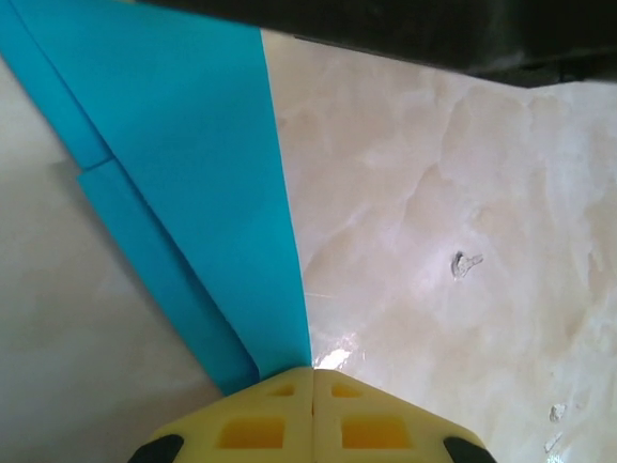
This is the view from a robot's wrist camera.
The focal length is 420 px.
The distance between the lens and the paper at <188, 161> is 8 cm.
The estimated depth of pixel <260, 287> from the camera is 9 cm.
Pixel <122, 395> sits 8 cm from the camera.
Pixel <244, 195> sits 9 cm from the camera.
The depth of pixel <77, 60> is 7 cm.
